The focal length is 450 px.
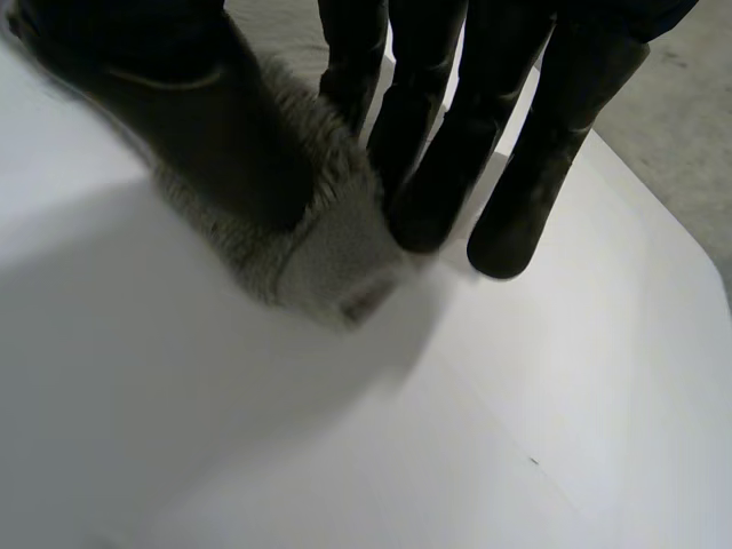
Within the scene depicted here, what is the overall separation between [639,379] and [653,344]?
4.6 centimetres

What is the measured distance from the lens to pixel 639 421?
228 millimetres

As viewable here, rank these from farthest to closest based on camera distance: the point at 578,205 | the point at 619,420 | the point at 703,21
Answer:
the point at 703,21
the point at 578,205
the point at 619,420

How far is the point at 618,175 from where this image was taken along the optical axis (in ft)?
1.641

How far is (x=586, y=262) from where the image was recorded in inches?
11.13

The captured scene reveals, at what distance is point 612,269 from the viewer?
0.305 meters

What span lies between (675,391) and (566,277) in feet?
0.321

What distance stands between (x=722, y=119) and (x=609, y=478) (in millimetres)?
513

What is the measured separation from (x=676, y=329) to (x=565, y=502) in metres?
0.211

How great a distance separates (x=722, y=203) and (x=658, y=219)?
0.385 ft

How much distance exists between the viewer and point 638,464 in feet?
0.701

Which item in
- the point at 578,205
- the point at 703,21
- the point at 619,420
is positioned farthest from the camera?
the point at 703,21

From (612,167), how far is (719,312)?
0.611ft

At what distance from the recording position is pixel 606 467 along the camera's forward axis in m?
0.201

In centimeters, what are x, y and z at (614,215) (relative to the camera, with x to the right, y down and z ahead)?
(21.7, -4.7, 38.4)

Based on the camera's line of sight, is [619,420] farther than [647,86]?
No

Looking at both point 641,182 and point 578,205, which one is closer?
point 578,205

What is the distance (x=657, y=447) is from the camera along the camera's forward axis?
0.227 meters

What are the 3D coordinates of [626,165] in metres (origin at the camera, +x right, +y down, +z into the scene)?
(0.339, -0.135, 0.573)

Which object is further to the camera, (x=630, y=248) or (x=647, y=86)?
(x=647, y=86)

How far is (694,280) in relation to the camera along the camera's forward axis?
44.4cm

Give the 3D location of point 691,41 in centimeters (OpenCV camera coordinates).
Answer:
(36.9, -25.7, 50.0)

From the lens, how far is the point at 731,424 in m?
0.291
